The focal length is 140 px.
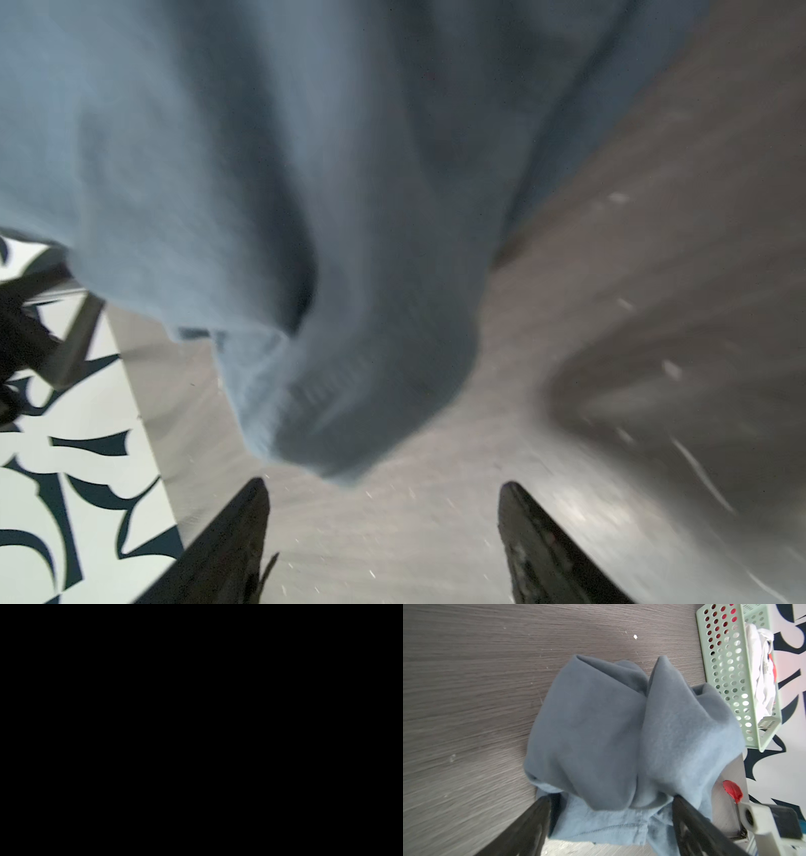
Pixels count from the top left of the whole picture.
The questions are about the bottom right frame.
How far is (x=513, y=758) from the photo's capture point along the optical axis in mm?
137

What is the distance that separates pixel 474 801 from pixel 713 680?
449 mm

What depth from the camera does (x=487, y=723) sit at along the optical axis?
0.128m

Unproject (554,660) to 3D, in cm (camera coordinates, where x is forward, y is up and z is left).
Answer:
(16.2, 7.0, 6.3)

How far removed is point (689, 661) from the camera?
0.315 m

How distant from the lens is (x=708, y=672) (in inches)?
13.26

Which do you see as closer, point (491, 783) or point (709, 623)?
point (491, 783)

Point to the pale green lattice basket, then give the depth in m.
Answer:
(725, 669), 0.309 m

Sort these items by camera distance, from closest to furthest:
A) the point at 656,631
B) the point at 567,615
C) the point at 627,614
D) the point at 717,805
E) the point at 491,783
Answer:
the point at 491,783 < the point at 567,615 < the point at 627,614 < the point at 656,631 < the point at 717,805

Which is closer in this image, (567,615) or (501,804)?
(501,804)

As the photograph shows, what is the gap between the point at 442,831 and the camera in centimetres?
11.1

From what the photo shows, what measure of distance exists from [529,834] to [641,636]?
0.898ft

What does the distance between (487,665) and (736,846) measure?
20.5 cm

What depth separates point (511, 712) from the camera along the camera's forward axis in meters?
0.138

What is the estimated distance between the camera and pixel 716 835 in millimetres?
62

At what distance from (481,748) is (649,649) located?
0.263m

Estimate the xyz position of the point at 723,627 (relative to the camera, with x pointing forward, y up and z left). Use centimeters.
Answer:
(29.6, 19.2, -24.1)

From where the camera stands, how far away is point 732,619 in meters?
0.283
